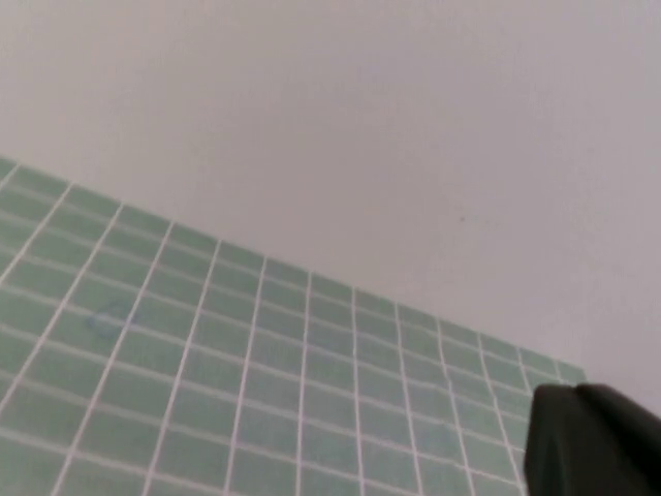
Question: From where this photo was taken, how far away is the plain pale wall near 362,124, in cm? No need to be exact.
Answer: 54 centimeters

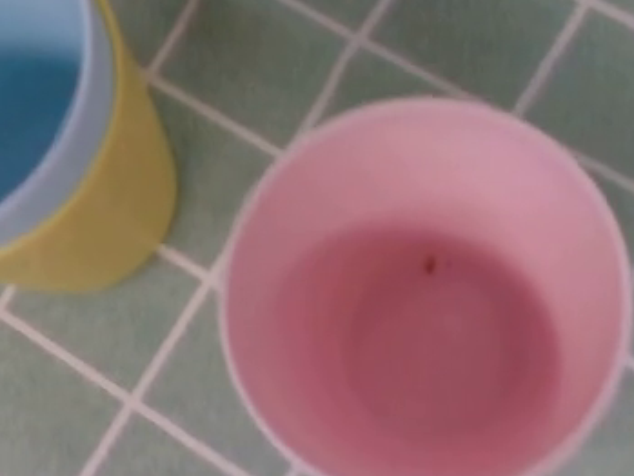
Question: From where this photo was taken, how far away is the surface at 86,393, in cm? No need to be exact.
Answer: 30 centimeters

